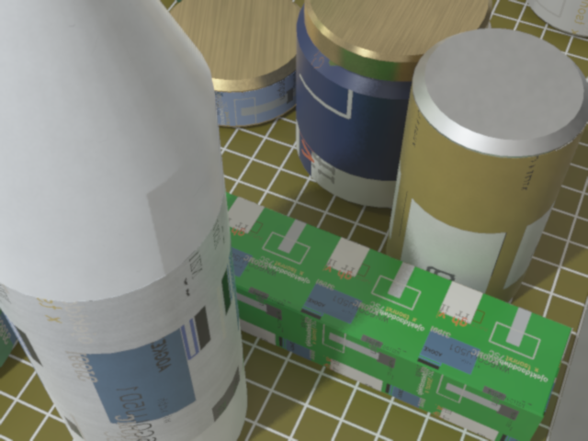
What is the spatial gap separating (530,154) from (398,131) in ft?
0.30

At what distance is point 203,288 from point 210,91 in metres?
0.06

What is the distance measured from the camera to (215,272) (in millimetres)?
253

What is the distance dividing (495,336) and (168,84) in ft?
0.65

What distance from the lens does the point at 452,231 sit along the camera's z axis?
336 millimetres

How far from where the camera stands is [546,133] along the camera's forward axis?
11.64 inches

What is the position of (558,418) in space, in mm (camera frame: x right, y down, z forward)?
(399, 299, 1273)

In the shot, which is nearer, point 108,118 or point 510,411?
point 108,118

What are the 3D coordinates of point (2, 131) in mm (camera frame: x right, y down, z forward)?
(-63, -19, 183)

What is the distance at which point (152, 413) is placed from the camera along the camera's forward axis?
0.937 feet

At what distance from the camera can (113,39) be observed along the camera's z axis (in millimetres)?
182

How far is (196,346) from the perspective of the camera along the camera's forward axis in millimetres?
268

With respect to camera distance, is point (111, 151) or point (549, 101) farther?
point (549, 101)

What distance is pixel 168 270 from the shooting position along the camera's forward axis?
22.8 centimetres

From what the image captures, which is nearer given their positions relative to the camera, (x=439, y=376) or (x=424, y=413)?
(x=439, y=376)

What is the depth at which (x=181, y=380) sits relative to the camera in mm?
277

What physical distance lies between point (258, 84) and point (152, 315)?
0.22 metres
